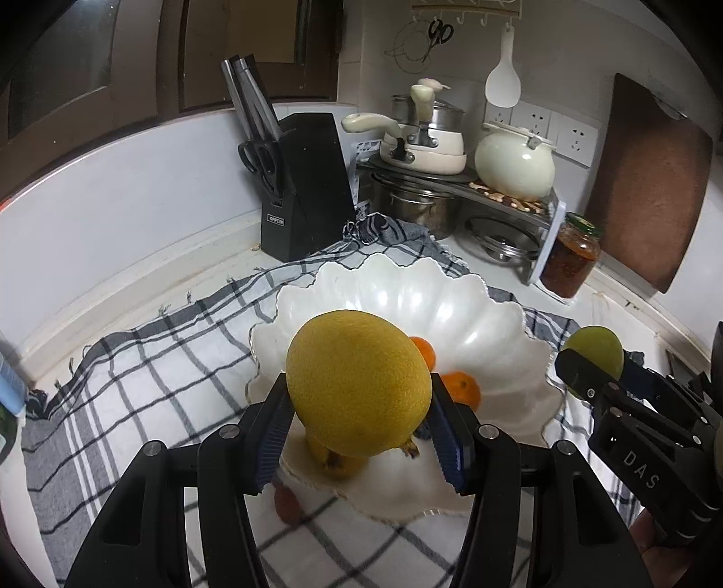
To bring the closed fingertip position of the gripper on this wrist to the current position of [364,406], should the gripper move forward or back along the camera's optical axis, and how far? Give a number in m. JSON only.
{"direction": "back", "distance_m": 0.048}

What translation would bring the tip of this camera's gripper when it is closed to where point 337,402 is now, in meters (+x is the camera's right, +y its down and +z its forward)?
(-0.006, -0.005, -0.047)

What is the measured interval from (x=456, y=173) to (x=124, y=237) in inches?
22.56

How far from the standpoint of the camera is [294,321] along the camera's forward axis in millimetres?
275

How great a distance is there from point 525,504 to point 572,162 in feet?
1.982

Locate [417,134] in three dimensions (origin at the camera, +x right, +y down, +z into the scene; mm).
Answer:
(105, -306, 416)

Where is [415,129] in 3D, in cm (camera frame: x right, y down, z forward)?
(10.2, -31.6, 41.5)

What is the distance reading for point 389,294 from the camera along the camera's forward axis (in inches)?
13.14

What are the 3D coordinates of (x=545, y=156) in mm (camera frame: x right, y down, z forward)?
(322, -260, 347)

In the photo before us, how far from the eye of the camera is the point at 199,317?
0.326 meters

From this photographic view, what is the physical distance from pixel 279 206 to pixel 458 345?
318 mm

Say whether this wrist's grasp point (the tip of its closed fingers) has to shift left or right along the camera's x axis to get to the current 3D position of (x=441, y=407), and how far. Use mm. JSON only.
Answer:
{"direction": "right", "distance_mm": 28}

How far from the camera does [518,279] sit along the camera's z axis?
0.458 meters

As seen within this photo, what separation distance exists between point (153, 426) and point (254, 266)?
29.2 cm

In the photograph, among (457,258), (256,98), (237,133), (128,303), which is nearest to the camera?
(256,98)

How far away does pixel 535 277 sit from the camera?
0.413m

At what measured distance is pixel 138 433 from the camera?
0.649 ft

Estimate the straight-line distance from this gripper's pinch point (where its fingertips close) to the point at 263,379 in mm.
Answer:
109

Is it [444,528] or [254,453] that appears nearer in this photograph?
[254,453]

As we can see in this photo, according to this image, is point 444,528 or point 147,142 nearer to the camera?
point 444,528

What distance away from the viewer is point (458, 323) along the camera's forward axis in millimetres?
321

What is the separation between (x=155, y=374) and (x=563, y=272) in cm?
63.4

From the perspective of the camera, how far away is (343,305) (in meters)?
0.317

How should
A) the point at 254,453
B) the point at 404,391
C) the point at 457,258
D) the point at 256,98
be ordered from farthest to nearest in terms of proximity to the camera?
the point at 457,258 > the point at 256,98 > the point at 404,391 > the point at 254,453

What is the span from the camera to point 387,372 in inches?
3.43

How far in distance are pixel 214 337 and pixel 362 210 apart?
34.5cm

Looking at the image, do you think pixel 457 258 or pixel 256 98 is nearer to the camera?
pixel 256 98
